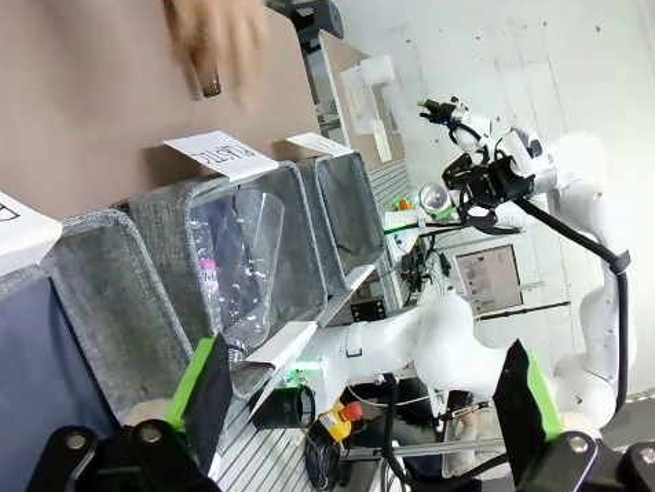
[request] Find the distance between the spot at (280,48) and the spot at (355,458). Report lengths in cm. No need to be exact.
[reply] 101
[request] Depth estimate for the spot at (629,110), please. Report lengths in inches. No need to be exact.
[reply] 100
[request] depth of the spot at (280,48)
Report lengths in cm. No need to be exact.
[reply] 97
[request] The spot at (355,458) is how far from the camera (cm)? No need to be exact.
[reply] 123
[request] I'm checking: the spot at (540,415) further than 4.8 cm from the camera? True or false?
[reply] true
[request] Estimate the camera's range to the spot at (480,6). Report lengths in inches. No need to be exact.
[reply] 107
